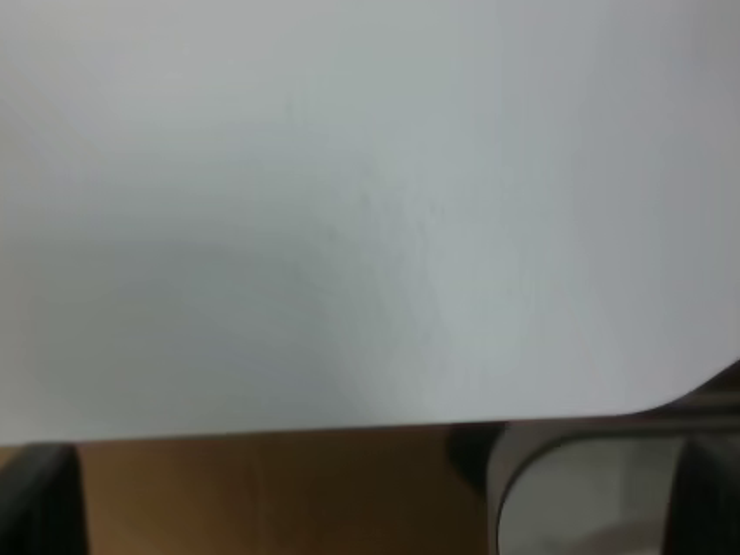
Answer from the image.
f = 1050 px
[request] How far is it from the point at (319, 383) over to the point at (309, 115) in centimeters? Answer in a sentence.
[reply] They're about 9.1 cm apart.
[request] How far is it from the point at (368, 166) over to the point at (502, 395) in centimeters? Answer in a sentence.
[reply] They're about 9.0 cm apart.
[request] How far is it from the point at (462, 220) over to the point at (279, 244) in centimeters? Answer in a sentence.
[reply] They're about 6.2 cm apart.
